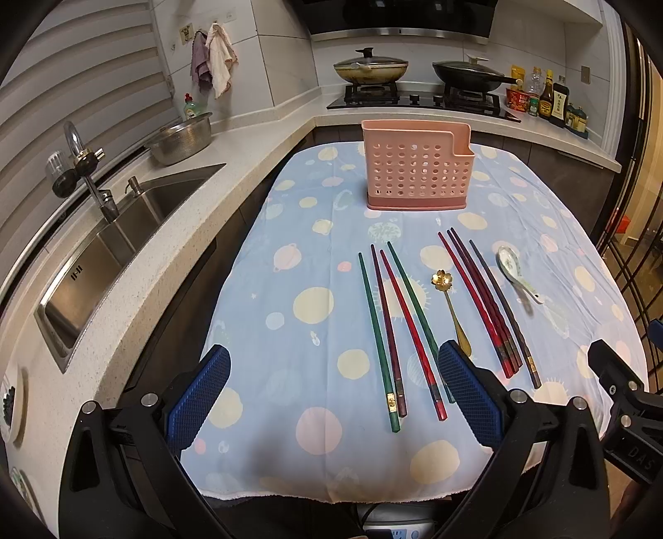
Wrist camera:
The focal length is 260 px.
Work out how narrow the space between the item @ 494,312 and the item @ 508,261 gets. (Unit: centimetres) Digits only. 3.6
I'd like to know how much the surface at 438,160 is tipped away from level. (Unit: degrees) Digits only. 89
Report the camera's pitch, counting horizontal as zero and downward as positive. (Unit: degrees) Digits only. 47
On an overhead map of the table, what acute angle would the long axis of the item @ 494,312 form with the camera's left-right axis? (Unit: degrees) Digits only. 86
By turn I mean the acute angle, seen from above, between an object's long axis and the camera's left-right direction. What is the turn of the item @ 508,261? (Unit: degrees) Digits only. 82
